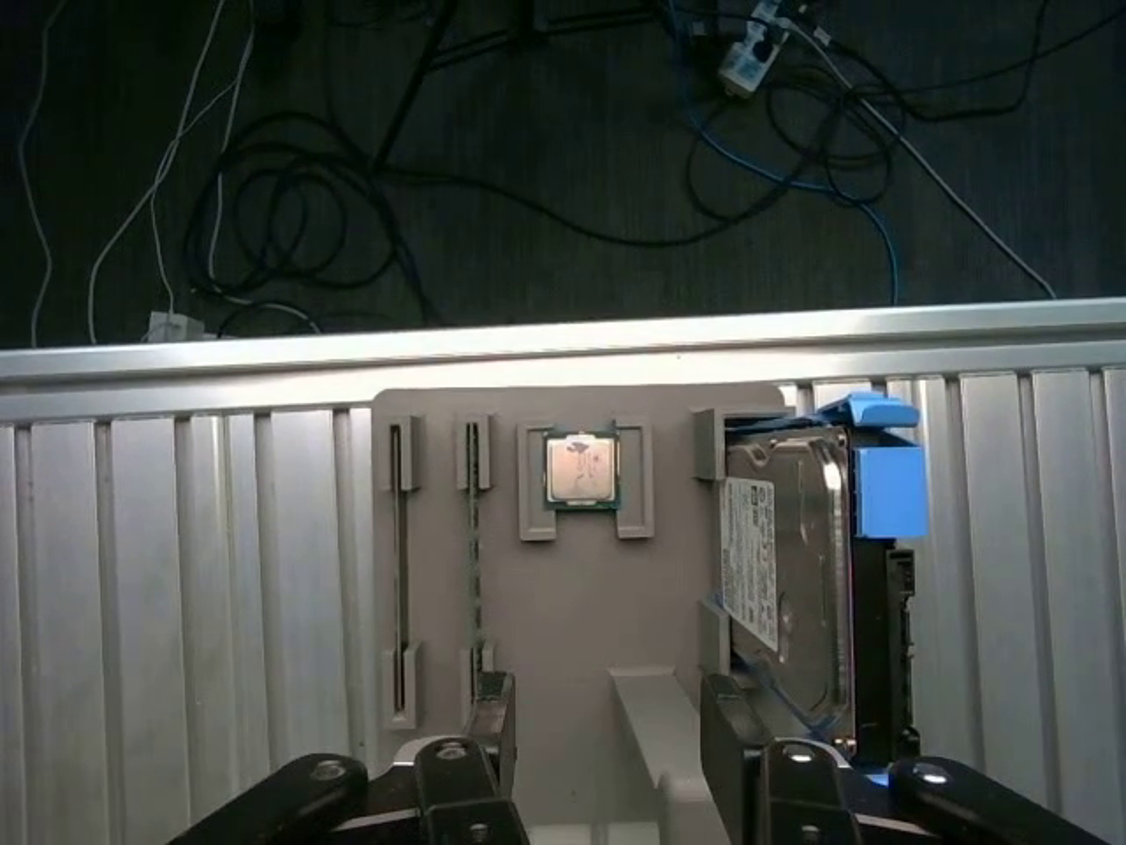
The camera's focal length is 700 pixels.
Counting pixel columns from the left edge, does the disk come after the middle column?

Yes

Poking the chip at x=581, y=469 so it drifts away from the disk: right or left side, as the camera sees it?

Right

